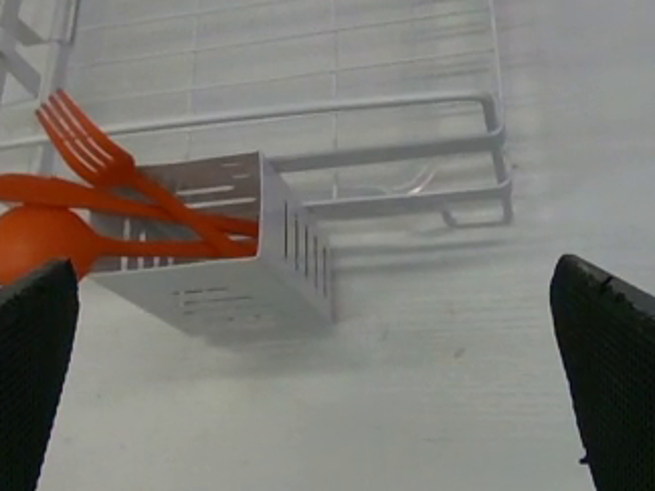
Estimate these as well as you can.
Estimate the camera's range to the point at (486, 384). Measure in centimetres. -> roughly 39.3 cm
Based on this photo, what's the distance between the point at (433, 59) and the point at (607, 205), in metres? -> roughly 0.130 m
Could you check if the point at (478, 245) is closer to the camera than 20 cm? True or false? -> false
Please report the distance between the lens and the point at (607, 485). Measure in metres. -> roughly 0.129 m
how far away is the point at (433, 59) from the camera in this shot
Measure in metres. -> roughly 0.458 m
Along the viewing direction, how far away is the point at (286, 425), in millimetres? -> roughly 411 mm
